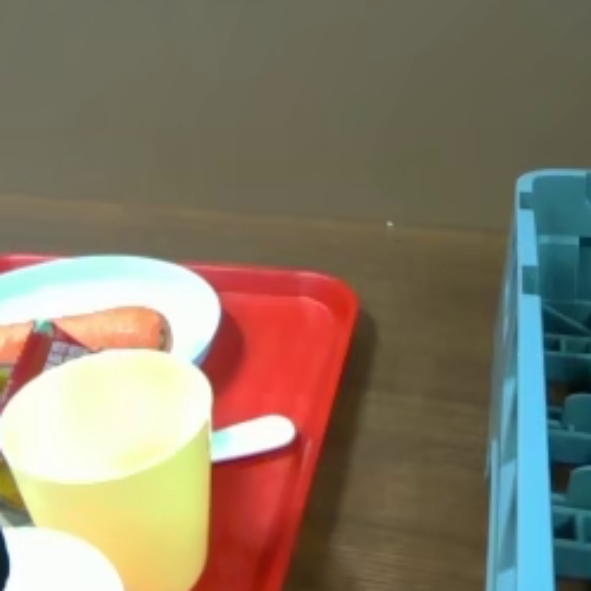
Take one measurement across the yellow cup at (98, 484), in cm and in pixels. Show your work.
Physical size ≈ 6.7 cm
Edge pixels: (18, 482), (210, 487)
Apparent size = √((210 - 18)² + (487 - 482)²) = 192 px
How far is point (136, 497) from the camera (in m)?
0.257
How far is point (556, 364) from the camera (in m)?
0.430
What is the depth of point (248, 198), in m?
0.666
